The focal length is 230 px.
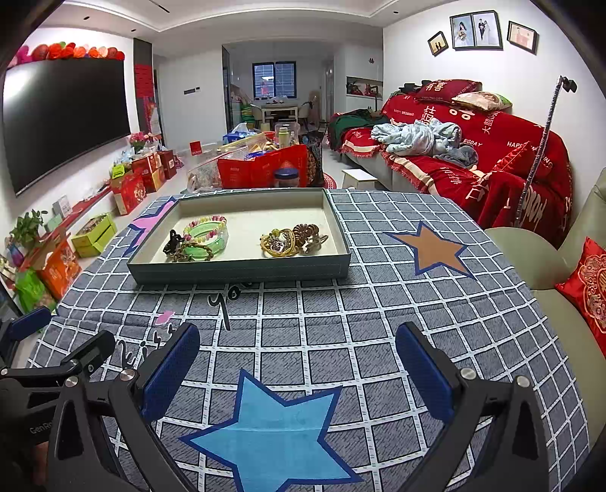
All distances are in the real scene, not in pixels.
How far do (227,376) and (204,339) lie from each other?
0.161ft

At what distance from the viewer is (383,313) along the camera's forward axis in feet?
0.77

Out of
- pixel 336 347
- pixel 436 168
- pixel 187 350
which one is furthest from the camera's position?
pixel 436 168

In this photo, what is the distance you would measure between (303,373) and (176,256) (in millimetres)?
240

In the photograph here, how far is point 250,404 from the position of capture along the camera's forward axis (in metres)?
0.16

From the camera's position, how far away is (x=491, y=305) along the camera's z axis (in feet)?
0.74

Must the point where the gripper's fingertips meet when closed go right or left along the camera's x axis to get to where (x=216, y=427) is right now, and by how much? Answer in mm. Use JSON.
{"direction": "left", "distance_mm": 65}

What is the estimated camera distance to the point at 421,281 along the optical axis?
0.27 m

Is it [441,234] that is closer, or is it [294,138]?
[441,234]

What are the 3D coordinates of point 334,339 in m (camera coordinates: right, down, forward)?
(0.036, 0.077, 0.213)

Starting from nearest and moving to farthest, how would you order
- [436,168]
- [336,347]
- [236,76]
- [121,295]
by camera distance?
[336,347]
[121,295]
[436,168]
[236,76]

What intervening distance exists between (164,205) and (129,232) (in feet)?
0.38

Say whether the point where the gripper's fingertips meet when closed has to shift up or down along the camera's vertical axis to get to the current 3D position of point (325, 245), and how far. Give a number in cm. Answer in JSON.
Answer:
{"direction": "up", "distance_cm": 5.6}

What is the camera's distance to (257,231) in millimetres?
365

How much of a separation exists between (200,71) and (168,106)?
97.0cm

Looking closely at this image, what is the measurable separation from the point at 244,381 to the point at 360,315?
134 mm

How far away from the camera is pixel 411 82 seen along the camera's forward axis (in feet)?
6.72

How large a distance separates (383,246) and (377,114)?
9.926 ft

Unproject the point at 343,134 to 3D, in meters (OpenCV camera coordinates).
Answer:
(0.539, -1.418, 2.361)

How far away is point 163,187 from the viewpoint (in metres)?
2.33

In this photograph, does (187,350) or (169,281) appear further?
(169,281)

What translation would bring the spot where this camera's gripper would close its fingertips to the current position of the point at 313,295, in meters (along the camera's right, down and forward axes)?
(0.018, 0.004, 0.132)

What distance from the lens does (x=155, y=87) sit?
3.03 m

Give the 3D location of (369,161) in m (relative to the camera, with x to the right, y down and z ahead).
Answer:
(0.628, -0.833, 1.808)

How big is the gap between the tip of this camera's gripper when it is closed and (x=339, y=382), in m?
0.09

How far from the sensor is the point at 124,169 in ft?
6.35

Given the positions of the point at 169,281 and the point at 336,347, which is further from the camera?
the point at 169,281
